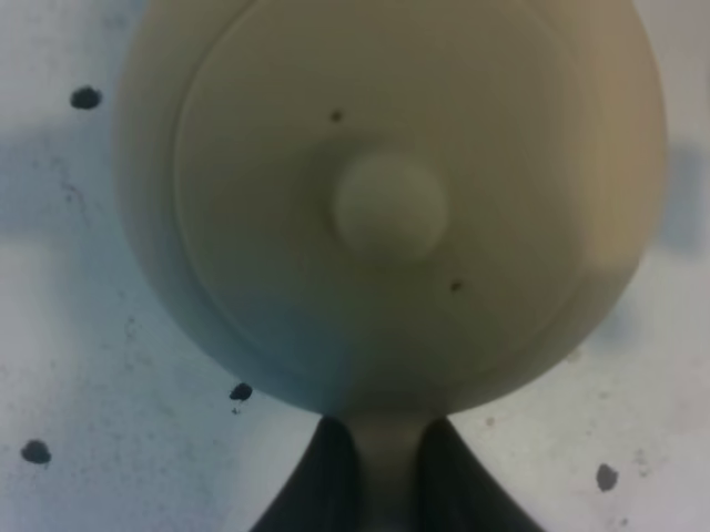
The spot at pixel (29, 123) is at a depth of 17.0 cm.
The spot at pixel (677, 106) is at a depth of 16.0 cm.
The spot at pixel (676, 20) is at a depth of 15.8 cm.
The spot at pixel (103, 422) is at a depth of 18.2 cm.
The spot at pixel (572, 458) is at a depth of 17.6 cm.
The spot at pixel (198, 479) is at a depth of 18.2 cm.
